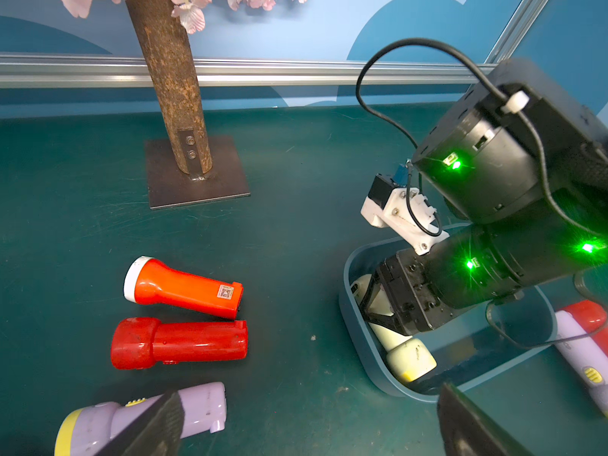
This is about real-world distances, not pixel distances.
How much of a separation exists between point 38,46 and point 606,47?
3.044ft

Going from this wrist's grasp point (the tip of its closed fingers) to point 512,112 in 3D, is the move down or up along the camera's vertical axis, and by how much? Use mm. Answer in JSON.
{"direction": "up", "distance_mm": 110}

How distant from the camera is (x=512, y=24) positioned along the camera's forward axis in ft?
1.89

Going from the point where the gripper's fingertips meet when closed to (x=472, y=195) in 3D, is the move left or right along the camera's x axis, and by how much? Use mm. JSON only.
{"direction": "right", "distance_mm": 97}

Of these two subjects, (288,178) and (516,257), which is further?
(288,178)

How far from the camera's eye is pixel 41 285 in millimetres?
278

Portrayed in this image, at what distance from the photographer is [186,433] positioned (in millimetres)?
207

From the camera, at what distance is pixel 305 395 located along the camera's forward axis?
0.849ft

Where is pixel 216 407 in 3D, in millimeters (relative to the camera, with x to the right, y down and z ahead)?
(-76, 146, 216)

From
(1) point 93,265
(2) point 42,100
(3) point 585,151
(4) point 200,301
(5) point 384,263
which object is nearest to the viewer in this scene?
(3) point 585,151

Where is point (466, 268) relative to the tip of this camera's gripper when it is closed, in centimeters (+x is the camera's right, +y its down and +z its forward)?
(11.8, -2.7, 9.3)

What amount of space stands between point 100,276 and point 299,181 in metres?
0.29

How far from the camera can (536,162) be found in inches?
5.08

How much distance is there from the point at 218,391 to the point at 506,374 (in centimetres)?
34.3

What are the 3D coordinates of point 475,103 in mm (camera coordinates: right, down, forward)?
(93, -63, 139)

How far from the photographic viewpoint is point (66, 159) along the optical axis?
1.232 feet

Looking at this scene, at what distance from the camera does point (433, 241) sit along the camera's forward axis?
0.736ft

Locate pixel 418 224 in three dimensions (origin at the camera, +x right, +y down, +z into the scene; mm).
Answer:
(101, -3, 221)

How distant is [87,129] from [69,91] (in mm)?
60

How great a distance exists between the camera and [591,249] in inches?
4.97

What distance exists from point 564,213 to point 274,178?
0.35m

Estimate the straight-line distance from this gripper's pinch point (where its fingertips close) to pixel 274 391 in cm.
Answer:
19.6

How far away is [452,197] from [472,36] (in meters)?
0.63

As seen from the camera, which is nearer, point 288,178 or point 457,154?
point 457,154

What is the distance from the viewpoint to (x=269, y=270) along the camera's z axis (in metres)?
0.33

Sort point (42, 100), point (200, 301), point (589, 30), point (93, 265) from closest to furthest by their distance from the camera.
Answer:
1. point (200, 301)
2. point (93, 265)
3. point (42, 100)
4. point (589, 30)

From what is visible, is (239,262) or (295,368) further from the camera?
(239,262)
